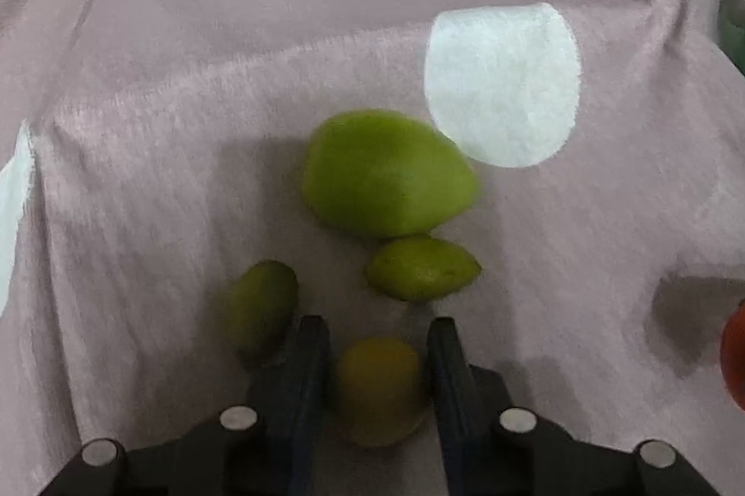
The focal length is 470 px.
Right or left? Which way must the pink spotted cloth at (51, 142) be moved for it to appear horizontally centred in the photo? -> right
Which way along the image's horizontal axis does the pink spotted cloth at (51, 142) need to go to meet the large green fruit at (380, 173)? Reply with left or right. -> right
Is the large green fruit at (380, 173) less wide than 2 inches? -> yes
